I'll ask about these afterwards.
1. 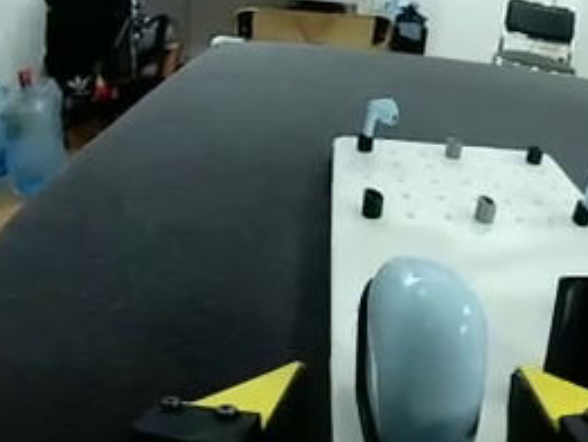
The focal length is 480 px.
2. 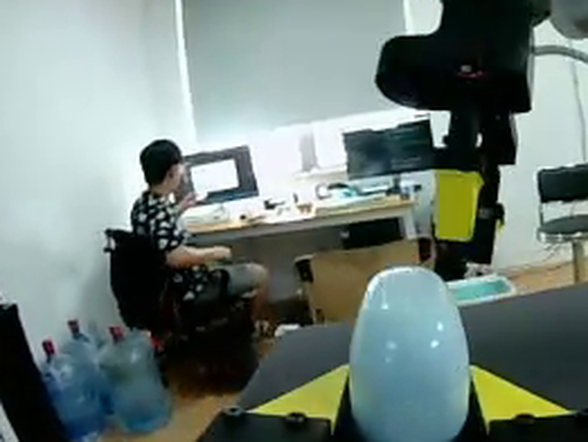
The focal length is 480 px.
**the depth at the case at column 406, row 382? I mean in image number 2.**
The depth is 8.7cm.

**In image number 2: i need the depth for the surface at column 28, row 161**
Estimated at 207.9cm.

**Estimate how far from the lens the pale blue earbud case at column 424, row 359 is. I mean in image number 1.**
Approximately 9.1cm.

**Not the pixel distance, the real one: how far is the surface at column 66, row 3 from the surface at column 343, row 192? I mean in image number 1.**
~192.9cm

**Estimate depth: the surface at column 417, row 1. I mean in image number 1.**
249.9cm.

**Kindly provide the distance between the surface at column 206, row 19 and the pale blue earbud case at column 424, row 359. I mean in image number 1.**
Estimated: 280.9cm.

